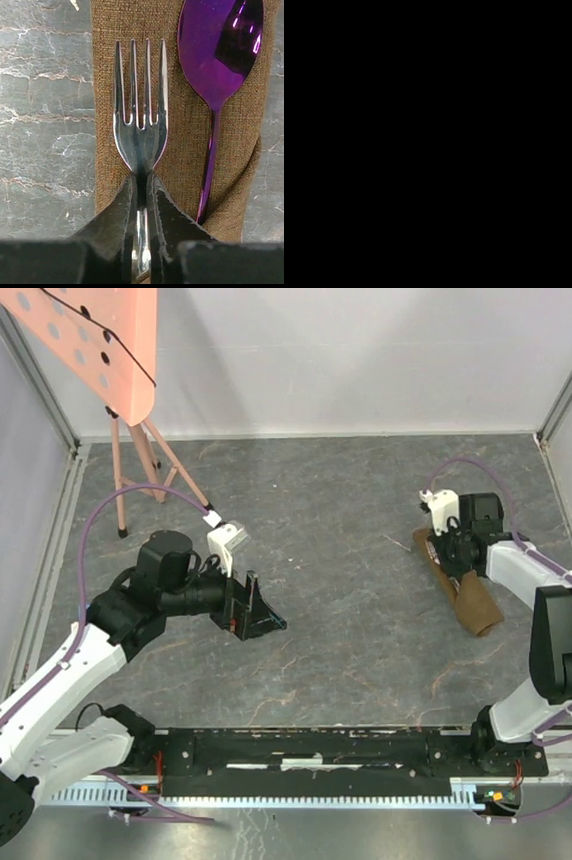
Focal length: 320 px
Which object has the greater depth, the narrow tan-brown case located at (236, 153) or the purple spoon located at (221, 32)? Answer: Of the narrow tan-brown case located at (236, 153) and the purple spoon located at (221, 32), the one farther from the camera is the narrow tan-brown case.
Which is nearer to us in this shot, the silvery fork located at (141, 146) or the point at (171, 117)? Answer: In the comparison between the silvery fork located at (141, 146) and the point at (171, 117), the closer to the camera is the silvery fork located at (141, 146).
Give the 3D distance separating the narrow tan-brown case located at (236, 153) and the purple spoon located at (221, 32). Answer: The distance separating the narrow tan-brown case located at (236, 153) and the purple spoon located at (221, 32) is roughly 6.7 cm.
Measure the point at (253, 9) to the silvery fork located at (141, 146), straight line. Answer: The distance from the point at (253, 9) to the silvery fork located at (141, 146) is 7.9 cm.
Depth reading at the point at (253, 9)? Answer: The distance between the lens and the point at (253, 9) is 14.3 cm.
At what distance from the camera does the point at (10, 1) appear? Answer: The image puts the point at (10, 1) at a depth of 15.0 cm.
